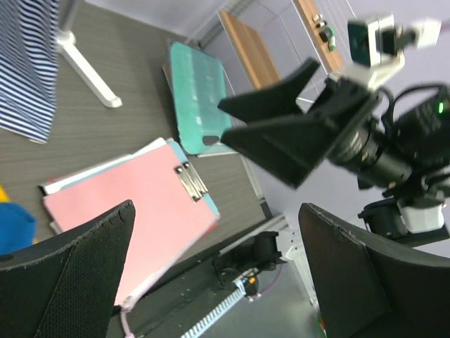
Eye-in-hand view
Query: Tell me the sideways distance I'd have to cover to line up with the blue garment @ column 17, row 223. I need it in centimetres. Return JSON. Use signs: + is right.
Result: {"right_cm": -26.9}
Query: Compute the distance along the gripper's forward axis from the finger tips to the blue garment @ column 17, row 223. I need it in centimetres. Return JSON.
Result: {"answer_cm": 9.7}
